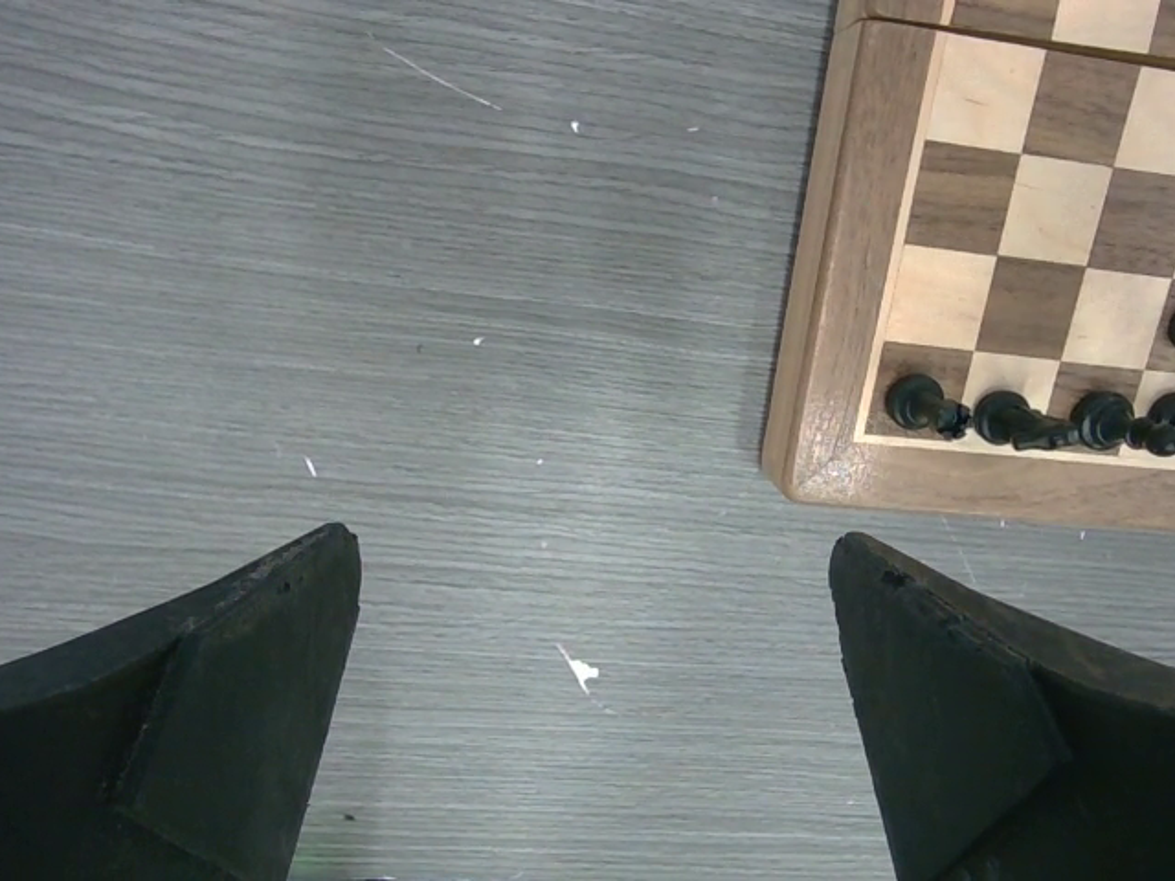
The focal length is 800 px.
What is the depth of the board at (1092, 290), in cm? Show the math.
Real size ≈ 14.5 cm
Edges: (1071, 523), (1113, 60)
Size in pixels = √((1113 - 1071)² + (523 - 60)²) = 465 px
Distance from the camera = focal length · real size / size in pixels = 800 · 14.5 / 465 = 24.9 cm
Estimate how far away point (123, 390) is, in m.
0.249
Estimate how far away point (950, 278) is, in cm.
24.1
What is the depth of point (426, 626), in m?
0.283
